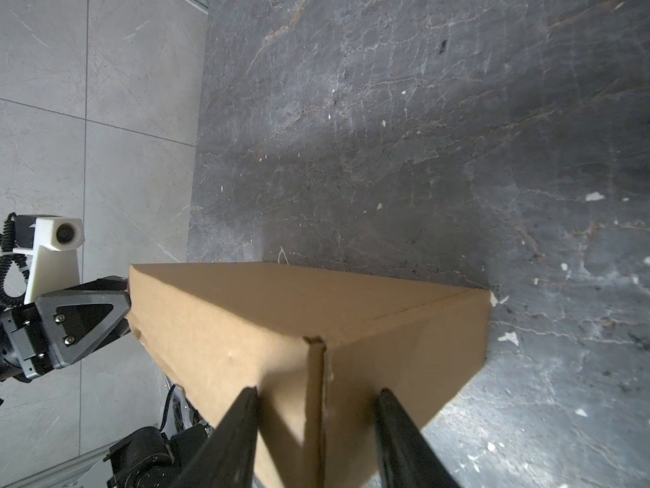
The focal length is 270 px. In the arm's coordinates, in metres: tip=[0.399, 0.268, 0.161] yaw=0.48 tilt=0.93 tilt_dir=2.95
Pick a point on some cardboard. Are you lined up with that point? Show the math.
Cardboard: pixel (322, 336)
Spot straight below the gripper: (314, 401)
Offset right in the picture ≈ 0.012 m
Offset up in the picture ≈ 0.024 m
Picture right, in the arm's axes = (cos(yaw), sin(yaw)) = (cos(0.48), sin(0.48)) = (0.887, 0.462)
Picture up, in the arm's axes = (-sin(yaw), cos(yaw)) = (-0.462, 0.887)
Move = offset right * picture right + offset up * picture up = 0.012 * (0.887, 0.462) + 0.024 * (-0.462, 0.887) = (0.000, 0.027) m
New position = tip + move = (0.399, 0.268) + (0.000, 0.027) = (0.399, 0.295) m
Distance to move = sqrt(0.000^2 + 0.027^2) = 0.027 m
Lined up (within 0.02 m)? 0.027 >= 0.02, so no
